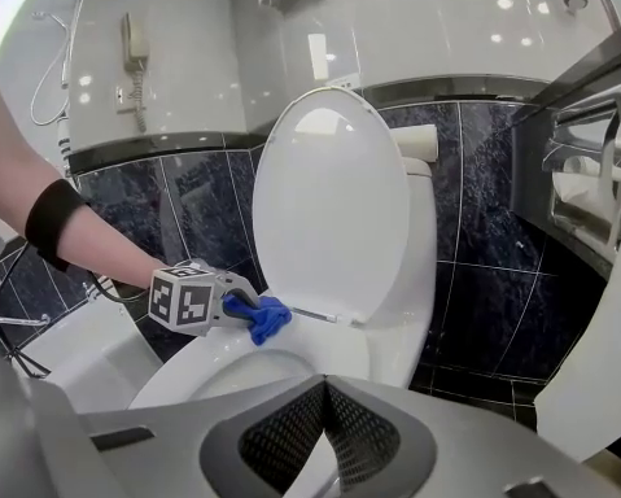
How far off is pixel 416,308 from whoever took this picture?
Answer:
Maybe 34.4 centimeters.
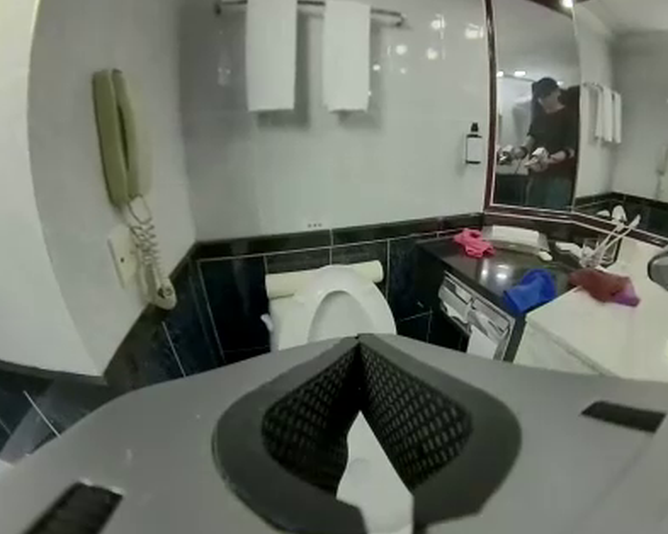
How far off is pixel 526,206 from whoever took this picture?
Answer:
Maybe 91.7 centimeters.
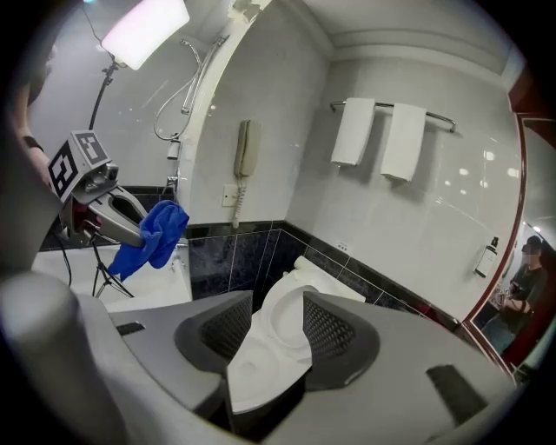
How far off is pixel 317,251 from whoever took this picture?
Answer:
Maybe 71.9 centimeters.
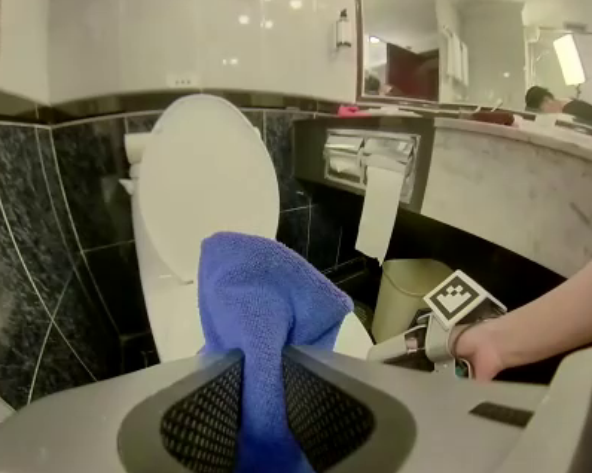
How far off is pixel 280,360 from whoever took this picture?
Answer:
Maybe 9.7 centimeters.
